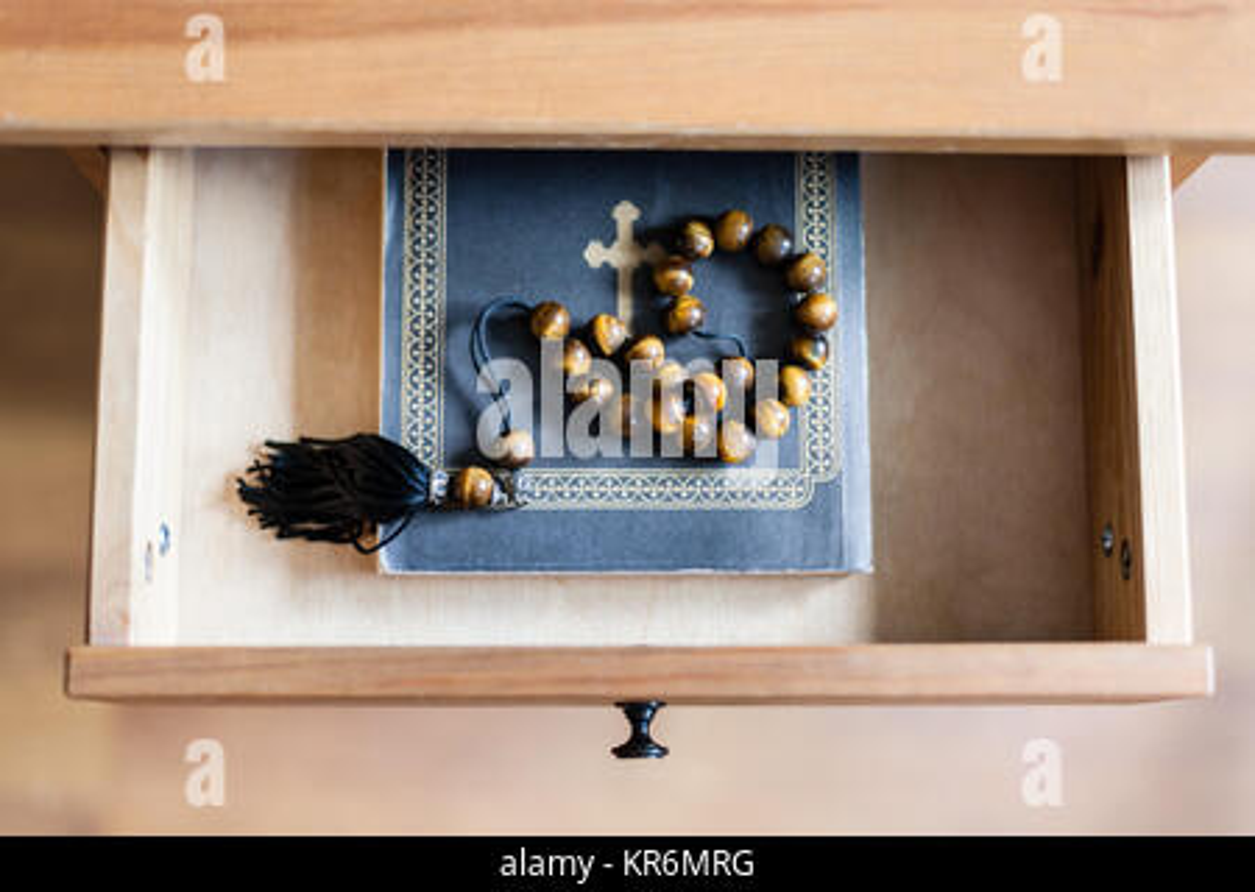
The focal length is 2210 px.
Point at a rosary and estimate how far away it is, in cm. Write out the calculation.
Pixel: (667, 411)
Edges: (260, 522), (829, 299)
Span in pixels = √((829 − 260)² + (522 − 299)²) = 611 px
True span ≈ 19.3 cm
Depth = focal length × true span / span in pixels = 2210 × 19.3 / 611 = 69.8 cm
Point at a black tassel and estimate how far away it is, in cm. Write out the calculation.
Pixel: (336, 489)
Edges: (238, 489), (430, 489)
Span in pixels = 430 − 238 = 192 px
True span ≈ 6.1 cm
Depth = focal length × true span / span in pixels = 2210 × 6.1 / 192 = 70.2 cm
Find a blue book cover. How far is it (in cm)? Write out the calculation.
Pixel: (592, 274)
Edges: (386, 218), (865, 497)
Span in pixels = √((865 − 386)² + (497 − 218)²) = 554 px
True span ≈ 17.7 cm
Depth = focal length × true span / span in pixels = 2210 × 17.7 / 554 = 70.6 cm
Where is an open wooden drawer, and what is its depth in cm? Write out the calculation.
Pixel: (955, 466)
Edges: (101, 458), (1181, 466)
Span in pixels = √((1181 − 101)² + (466 − 458)²) = 1080 px
True span ≈ 35.1 cm
Depth = focal length × true span / span in pixels = 2210 × 35.1 / 1080 = 71.8 cm
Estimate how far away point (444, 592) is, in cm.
72.1
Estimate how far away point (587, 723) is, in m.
0.809
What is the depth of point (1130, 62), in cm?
63.5
